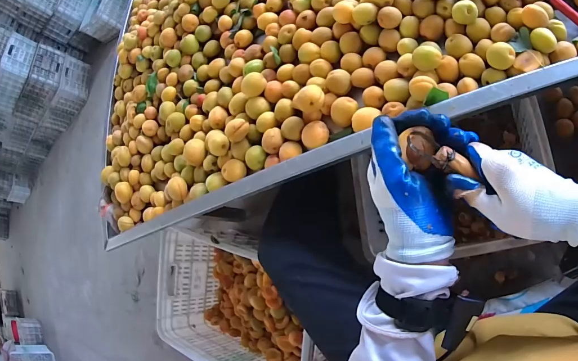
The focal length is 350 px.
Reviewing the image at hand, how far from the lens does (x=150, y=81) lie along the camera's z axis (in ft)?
2.559

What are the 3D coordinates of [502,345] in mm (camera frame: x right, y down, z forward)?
(211, 182, 284)

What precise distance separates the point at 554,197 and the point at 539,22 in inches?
11.29

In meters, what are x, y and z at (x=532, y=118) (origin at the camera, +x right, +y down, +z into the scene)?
(0.416, -0.111, 0.485)

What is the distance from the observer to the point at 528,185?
0.232 m

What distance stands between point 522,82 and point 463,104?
0.276ft

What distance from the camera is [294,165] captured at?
0.511 metres

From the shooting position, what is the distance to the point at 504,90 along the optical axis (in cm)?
35.6

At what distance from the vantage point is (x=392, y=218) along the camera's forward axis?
0.305 meters

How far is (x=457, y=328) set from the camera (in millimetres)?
293

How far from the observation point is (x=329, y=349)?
1.703ft

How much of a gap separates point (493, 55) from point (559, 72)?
9.3cm

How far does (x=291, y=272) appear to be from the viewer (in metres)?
0.539

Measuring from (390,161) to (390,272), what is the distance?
0.106 metres

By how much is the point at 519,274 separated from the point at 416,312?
53.5cm

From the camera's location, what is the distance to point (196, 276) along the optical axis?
3.463ft

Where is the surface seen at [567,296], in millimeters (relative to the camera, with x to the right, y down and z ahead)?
(383, 178, 354)
